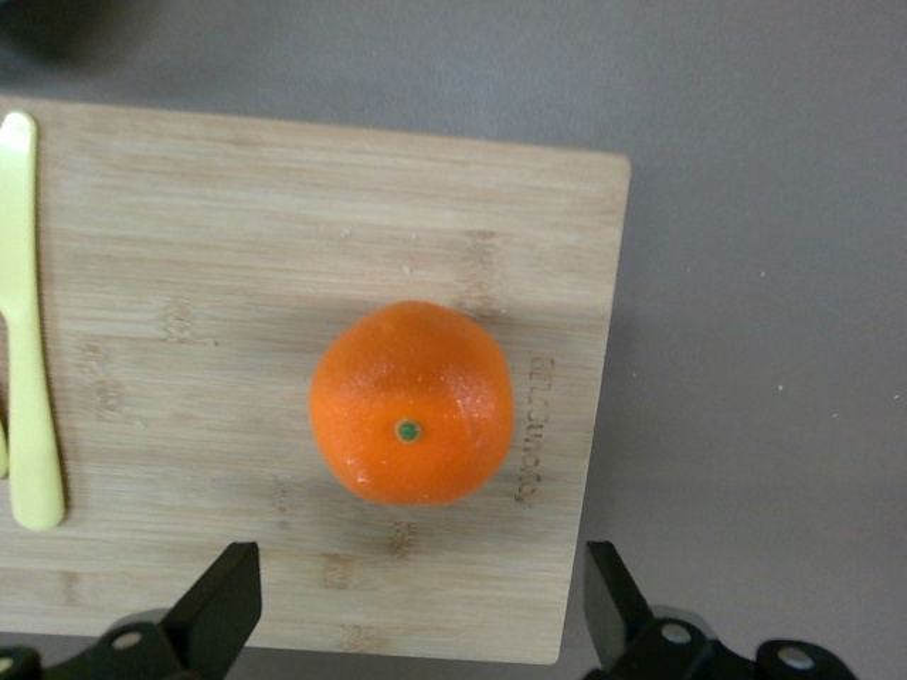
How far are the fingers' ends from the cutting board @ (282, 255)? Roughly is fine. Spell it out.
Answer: thirteen centimetres
